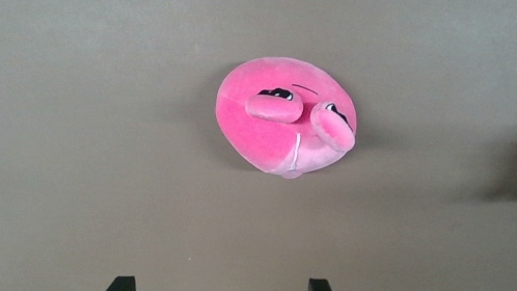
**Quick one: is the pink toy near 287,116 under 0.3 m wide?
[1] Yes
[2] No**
1

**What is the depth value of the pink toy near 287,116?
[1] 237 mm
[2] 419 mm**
2

